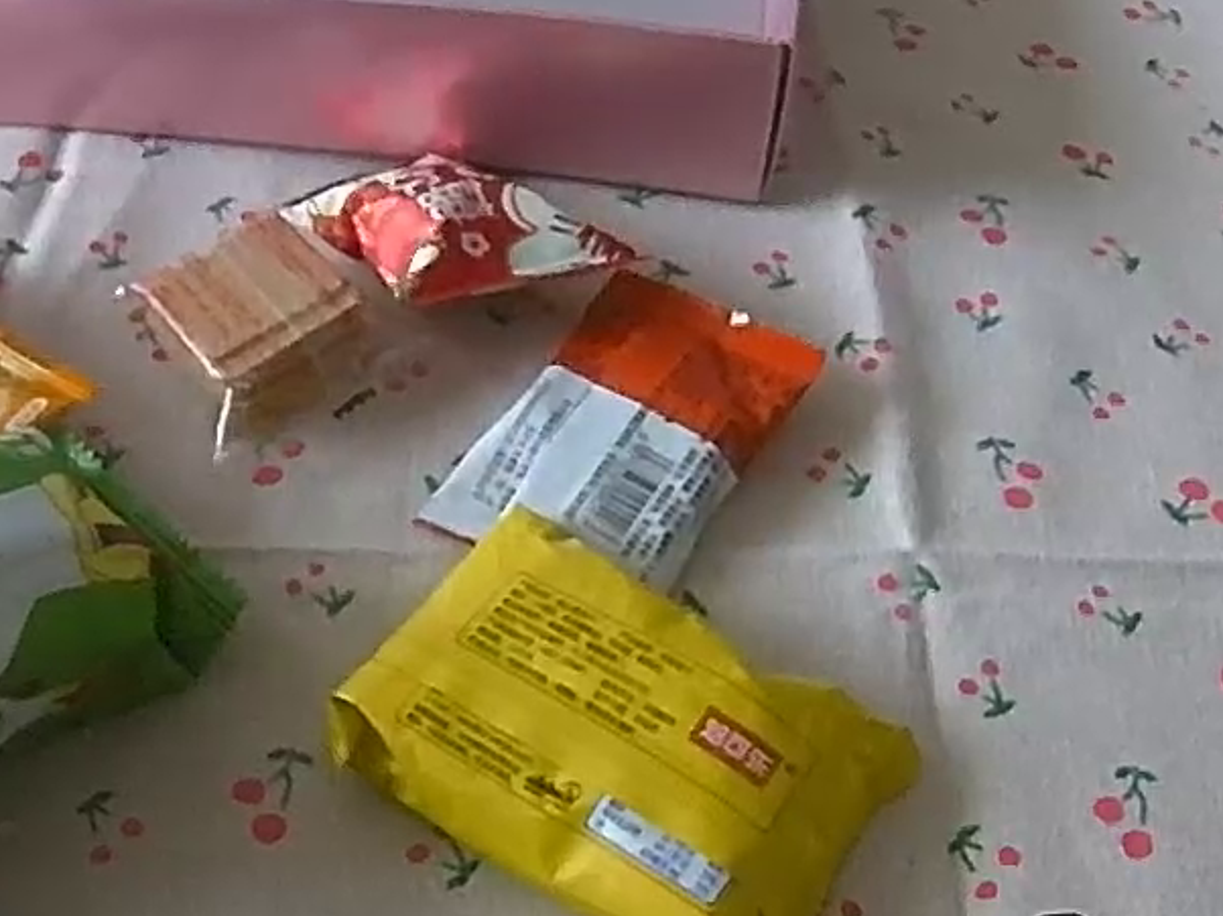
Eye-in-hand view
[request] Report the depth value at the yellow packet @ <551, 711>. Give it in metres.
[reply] 0.246
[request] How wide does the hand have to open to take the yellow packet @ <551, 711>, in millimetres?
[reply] 53
